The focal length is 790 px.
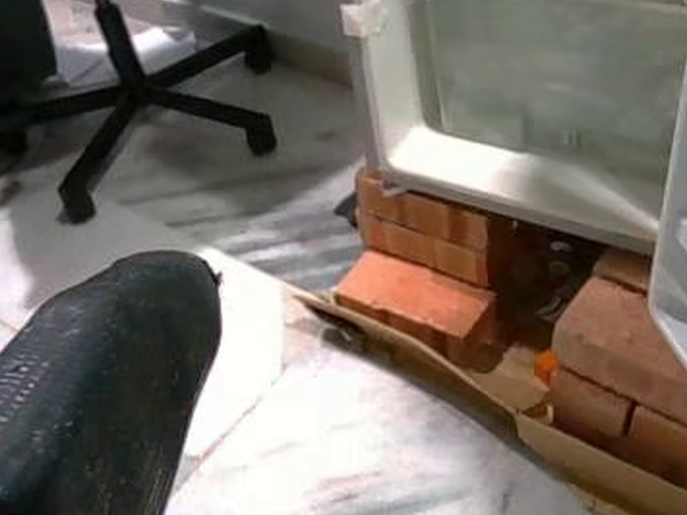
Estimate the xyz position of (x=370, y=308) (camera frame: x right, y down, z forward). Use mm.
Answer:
(38, 69, 1049)

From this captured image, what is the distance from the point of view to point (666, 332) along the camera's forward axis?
0.669 m

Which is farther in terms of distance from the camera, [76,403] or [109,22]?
[109,22]

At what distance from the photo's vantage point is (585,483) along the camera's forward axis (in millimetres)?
872

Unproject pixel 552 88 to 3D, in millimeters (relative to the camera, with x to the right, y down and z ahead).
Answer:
(238, -193, 873)

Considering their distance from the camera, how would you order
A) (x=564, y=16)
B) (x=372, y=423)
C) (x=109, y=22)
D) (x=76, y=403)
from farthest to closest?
(x=109, y=22) > (x=372, y=423) > (x=564, y=16) > (x=76, y=403)

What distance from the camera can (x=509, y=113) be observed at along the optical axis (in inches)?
36.43

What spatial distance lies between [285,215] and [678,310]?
2.516ft

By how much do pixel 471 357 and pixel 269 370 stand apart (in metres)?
0.274

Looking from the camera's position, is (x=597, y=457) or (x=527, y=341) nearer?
(x=597, y=457)

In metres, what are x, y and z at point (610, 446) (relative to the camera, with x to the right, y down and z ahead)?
(0.298, 0.211, 0.852)

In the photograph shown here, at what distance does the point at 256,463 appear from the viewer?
978 millimetres

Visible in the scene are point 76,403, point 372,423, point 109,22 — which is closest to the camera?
point 76,403

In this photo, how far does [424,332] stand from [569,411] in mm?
222

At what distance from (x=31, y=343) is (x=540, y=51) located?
84.8 cm

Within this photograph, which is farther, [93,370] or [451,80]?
[451,80]

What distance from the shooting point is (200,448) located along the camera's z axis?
1.007 m

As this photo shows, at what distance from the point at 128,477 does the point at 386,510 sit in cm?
87.4

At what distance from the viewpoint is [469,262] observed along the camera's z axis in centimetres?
101.5

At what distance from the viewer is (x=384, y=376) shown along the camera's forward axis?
1037mm

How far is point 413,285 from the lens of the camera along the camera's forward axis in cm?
105.4

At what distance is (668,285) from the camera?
0.656 metres

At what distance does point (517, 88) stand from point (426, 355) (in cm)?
34.6
